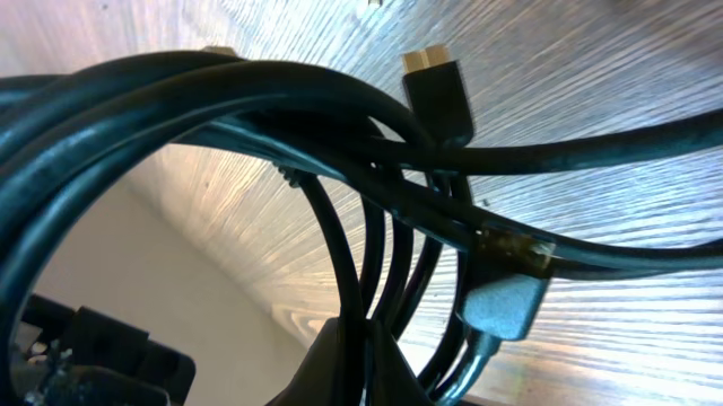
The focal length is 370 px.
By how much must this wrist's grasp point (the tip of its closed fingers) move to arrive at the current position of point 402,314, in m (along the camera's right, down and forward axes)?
(0.012, -0.005, 0.001)

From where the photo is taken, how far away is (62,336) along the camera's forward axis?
0.13 meters

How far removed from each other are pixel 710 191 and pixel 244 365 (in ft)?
2.66

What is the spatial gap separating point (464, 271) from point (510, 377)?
30.1cm

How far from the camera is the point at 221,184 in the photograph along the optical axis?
15.79 inches

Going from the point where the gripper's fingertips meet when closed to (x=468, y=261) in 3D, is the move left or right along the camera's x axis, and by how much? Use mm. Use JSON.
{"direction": "right", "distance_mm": 22}

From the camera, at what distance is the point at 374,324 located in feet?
0.28

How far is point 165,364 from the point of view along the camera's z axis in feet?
0.45

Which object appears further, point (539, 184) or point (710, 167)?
point (539, 184)

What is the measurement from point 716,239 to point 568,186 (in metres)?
0.05

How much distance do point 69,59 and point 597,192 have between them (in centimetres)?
52.5

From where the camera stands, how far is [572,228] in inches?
6.62

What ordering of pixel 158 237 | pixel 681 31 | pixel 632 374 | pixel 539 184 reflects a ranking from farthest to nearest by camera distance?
pixel 158 237
pixel 632 374
pixel 539 184
pixel 681 31

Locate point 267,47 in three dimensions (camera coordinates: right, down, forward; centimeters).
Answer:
(-5.1, -8.7, 20.4)

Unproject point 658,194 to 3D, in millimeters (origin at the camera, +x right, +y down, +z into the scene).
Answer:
(111, -3, 134)

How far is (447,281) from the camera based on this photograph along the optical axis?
0.869 ft

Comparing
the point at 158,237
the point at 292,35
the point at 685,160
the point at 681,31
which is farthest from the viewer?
the point at 158,237

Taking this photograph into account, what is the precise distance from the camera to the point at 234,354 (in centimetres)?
75.7

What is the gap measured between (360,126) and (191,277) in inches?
30.74

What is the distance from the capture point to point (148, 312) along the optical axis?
0.70 meters

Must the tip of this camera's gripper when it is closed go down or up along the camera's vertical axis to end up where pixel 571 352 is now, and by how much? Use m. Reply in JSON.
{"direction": "down", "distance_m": 0.063}

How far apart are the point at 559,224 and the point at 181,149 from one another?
376 millimetres

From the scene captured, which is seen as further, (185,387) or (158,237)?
(158,237)

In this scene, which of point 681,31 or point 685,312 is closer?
point 681,31

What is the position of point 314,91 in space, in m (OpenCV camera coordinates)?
(-0.007, -0.018, 0.061)

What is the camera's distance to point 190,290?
74.6cm

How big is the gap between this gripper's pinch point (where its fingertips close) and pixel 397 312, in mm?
12
